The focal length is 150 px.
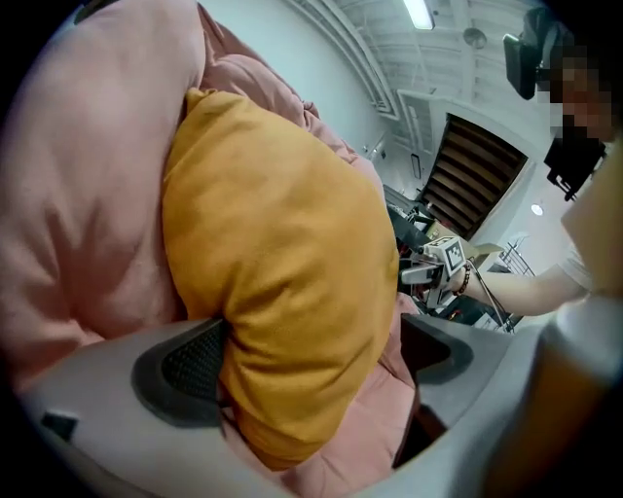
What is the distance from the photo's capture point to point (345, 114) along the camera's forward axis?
1.942 m

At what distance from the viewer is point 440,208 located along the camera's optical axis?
2.492 meters

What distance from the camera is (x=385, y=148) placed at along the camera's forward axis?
2922 millimetres

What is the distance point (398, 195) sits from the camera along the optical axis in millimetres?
1606

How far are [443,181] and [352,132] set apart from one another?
1.941 metres

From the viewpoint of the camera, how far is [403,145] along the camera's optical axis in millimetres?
2880

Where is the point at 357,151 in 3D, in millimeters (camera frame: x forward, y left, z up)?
(2626, -902, 1963)

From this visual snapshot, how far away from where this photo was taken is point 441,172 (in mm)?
2086

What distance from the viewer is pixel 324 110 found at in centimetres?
176.1

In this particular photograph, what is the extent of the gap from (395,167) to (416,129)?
162.8 cm

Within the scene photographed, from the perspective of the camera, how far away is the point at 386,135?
8.716 feet

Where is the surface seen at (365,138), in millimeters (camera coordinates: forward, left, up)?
(2493, -1054, 2207)

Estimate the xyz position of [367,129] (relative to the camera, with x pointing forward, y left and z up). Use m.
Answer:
(2.361, -1.068, 2.332)

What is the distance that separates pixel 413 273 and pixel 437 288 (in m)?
0.084

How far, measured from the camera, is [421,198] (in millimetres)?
2789

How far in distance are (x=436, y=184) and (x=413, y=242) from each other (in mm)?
2489

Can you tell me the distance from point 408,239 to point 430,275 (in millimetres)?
907
